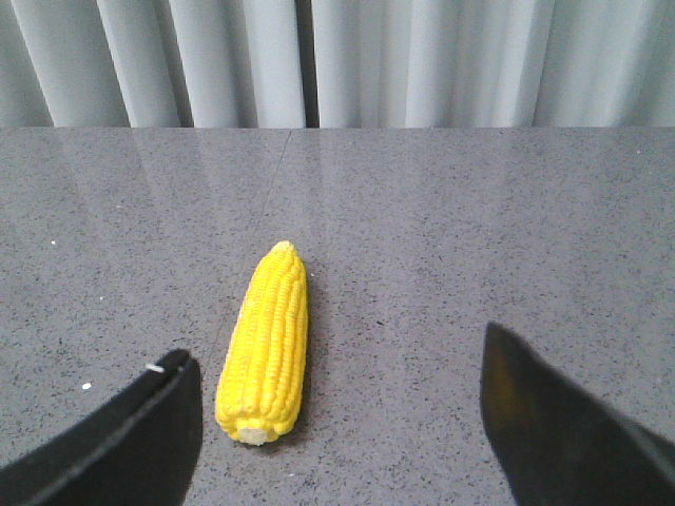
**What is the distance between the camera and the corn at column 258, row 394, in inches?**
11.8in

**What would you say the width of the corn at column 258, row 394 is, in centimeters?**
4.8cm

